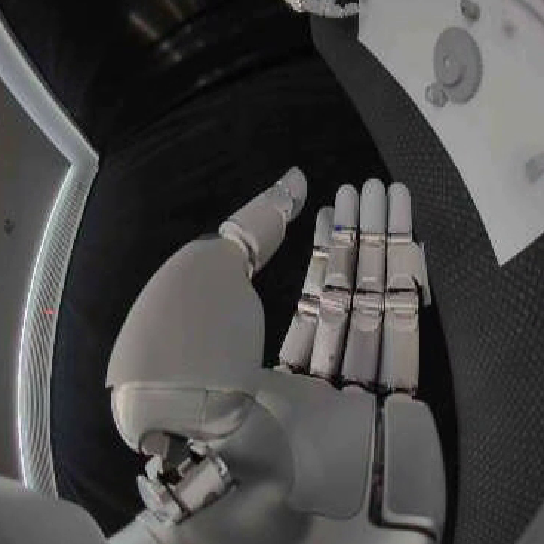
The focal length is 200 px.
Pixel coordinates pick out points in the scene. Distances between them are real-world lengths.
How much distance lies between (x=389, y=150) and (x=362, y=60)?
0.168 metres

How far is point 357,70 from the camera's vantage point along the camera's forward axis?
0.346 meters

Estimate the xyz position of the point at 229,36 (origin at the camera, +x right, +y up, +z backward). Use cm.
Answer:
(-25.7, 113.5, -87.3)

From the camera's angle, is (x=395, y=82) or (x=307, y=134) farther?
(x=307, y=134)

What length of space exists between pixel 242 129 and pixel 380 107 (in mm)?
769

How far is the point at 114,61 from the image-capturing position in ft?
2.336

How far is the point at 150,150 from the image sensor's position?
1.070 m

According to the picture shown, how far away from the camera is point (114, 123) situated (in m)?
1.048

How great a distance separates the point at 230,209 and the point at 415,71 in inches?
26.96

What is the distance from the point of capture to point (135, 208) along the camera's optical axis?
3.006 ft

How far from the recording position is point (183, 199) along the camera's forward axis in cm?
84.6

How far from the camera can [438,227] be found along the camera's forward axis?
0.795ft

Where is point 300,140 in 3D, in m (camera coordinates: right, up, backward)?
(0.126, 0.461, -0.807)

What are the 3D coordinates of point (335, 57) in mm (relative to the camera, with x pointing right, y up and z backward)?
(187, 489, -433)

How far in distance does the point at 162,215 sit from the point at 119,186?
1.833 feet

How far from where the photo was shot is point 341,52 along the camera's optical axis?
0.384m

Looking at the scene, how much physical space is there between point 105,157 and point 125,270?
1096mm

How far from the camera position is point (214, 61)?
980 millimetres

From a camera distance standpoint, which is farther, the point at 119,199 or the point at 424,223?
the point at 119,199

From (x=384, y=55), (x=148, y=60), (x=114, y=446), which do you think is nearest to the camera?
(x=384, y=55)

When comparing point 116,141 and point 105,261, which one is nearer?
point 105,261

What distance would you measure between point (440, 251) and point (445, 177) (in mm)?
92

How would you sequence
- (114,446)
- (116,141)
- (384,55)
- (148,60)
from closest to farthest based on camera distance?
1. (384,55)
2. (114,446)
3. (148,60)
4. (116,141)
